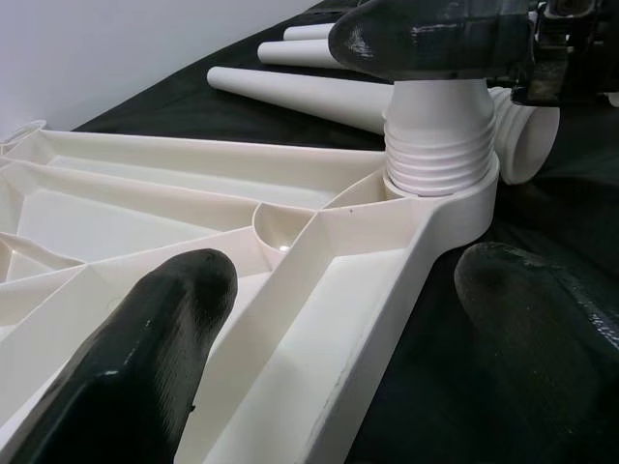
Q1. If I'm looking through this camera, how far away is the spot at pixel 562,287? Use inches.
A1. It's about 3 in away.

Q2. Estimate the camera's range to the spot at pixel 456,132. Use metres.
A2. It's about 0.17 m away.

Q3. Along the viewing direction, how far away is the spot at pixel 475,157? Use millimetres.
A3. 176 mm from the camera.

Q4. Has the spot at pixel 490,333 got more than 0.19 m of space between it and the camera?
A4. nope

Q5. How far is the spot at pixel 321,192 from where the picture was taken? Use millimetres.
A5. I'd estimate 258 mm.

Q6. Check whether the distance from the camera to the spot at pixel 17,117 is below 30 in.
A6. yep

